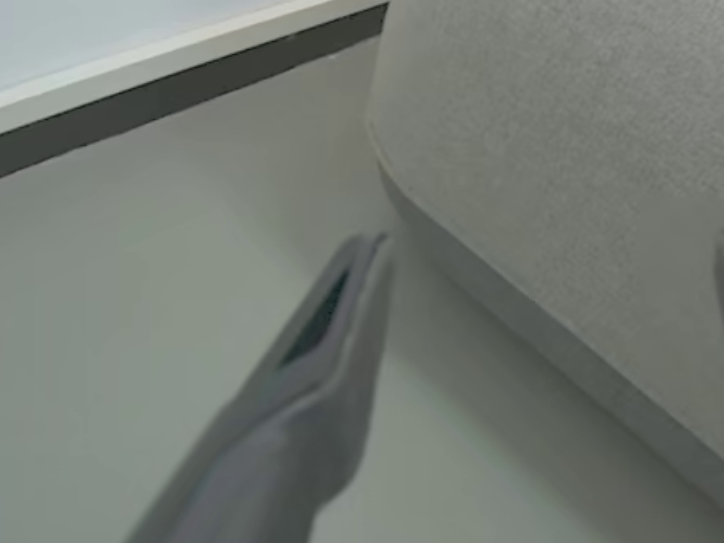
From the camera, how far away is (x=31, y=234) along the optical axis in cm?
60.3

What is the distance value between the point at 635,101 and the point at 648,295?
108 mm

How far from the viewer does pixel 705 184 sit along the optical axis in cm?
36.1

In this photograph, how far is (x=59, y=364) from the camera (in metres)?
0.541

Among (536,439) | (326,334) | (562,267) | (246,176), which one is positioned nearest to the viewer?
(326,334)

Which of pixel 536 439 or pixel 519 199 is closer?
pixel 519 199

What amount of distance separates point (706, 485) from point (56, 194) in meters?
0.498

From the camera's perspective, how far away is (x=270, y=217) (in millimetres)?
646

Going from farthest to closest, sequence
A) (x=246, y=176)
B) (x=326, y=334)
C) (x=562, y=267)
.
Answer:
(x=246, y=176) → (x=562, y=267) → (x=326, y=334)

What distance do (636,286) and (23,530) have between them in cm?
35.1

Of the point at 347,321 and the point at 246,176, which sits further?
the point at 246,176

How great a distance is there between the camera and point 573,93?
1.295 ft

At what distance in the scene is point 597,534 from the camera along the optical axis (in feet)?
1.659

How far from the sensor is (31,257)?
1.936 ft

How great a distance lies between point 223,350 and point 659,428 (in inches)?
11.35

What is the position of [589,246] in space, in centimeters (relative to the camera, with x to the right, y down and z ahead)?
(12.6, -1.3, 42.8)

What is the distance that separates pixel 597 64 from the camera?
381 millimetres

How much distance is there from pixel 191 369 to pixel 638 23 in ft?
1.165

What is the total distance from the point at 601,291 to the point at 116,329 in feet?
1.039

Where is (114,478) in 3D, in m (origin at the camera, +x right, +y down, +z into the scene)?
(-0.135, 0.116, 0.498)

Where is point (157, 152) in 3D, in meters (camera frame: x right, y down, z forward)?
(-0.158, -0.097, 0.673)

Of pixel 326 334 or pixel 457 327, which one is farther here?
pixel 457 327

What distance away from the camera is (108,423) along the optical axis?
0.519 meters
